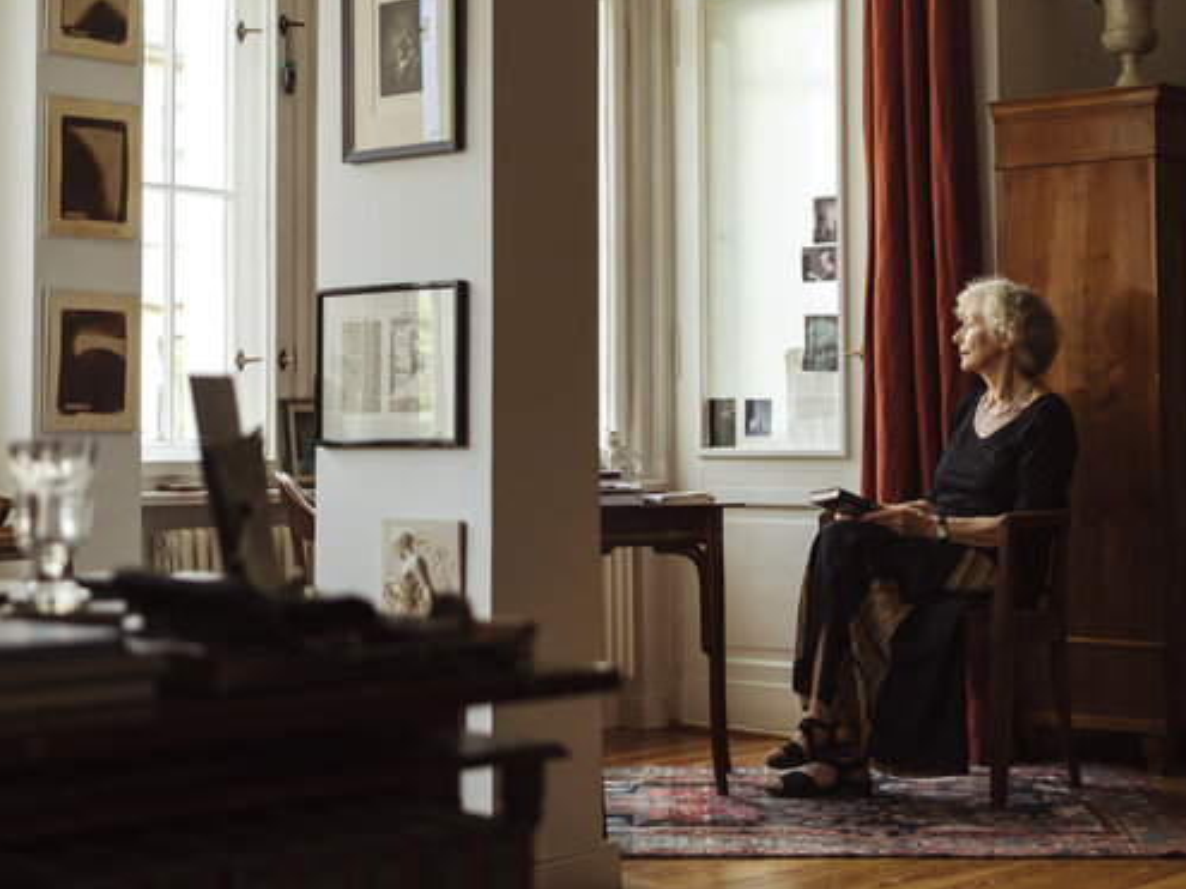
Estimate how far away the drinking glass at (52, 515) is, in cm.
208.0
